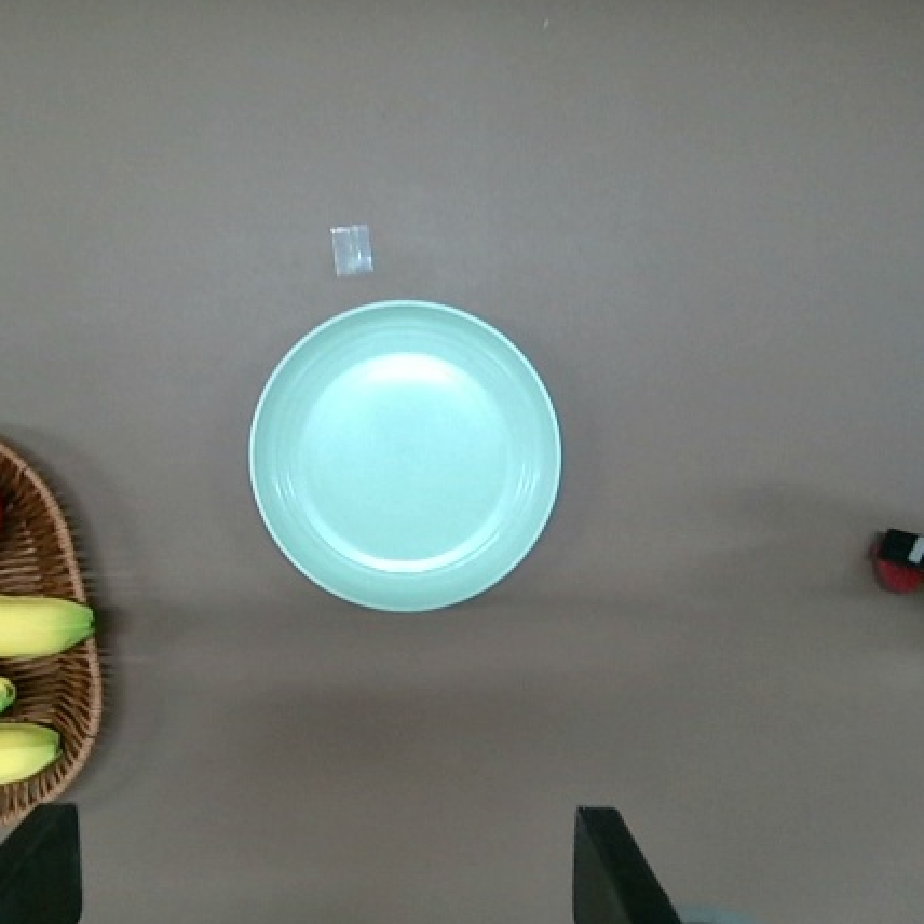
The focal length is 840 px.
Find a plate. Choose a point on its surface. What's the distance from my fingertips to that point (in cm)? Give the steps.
Where the fingertips would meet: pixel (329, 824), depth ~ 16.4 cm
Plate: pixel (406, 454), depth ~ 55.1 cm
Ahead = object depth - fingertip depth = 55.1 - 16.4 = 38.7 cm
Right of the fingertips ~ 2.6 cm
Down from the fingertips ~ -9.7 cm
Total distance = sqrt(ahead**2 + right**2 + down**2) = sqrt(38.7**2 + 2.6**2 + (-9.7)**2) = 40.0 cm
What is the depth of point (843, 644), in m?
0.562
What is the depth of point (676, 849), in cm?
58.2
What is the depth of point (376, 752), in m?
0.579
